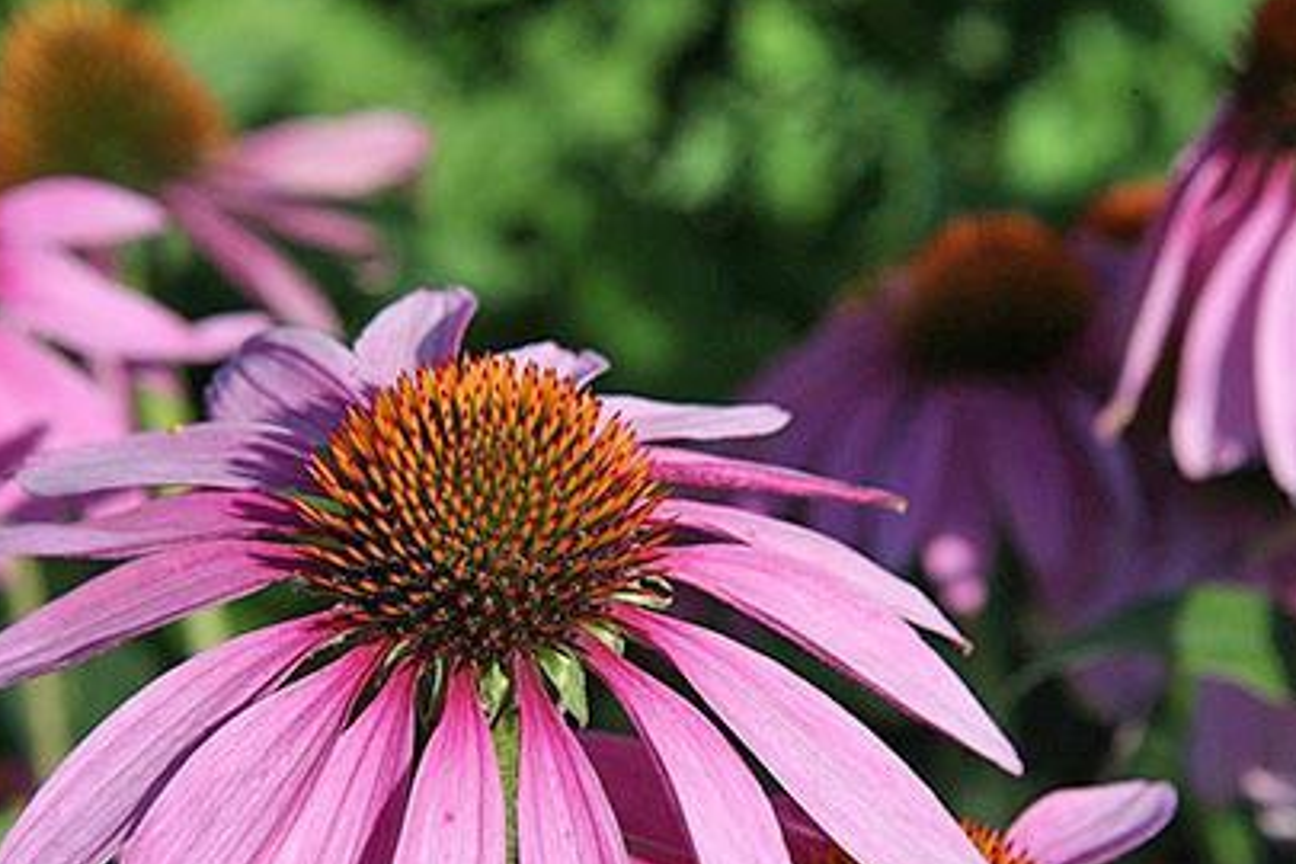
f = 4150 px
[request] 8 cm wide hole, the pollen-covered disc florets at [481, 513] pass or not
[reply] yes
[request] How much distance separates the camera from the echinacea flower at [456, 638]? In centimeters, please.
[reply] ~38.5 cm
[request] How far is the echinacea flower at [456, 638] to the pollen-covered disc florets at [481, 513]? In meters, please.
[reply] ~0.013 m
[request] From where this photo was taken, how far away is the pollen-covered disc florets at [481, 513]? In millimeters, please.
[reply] ~391 mm
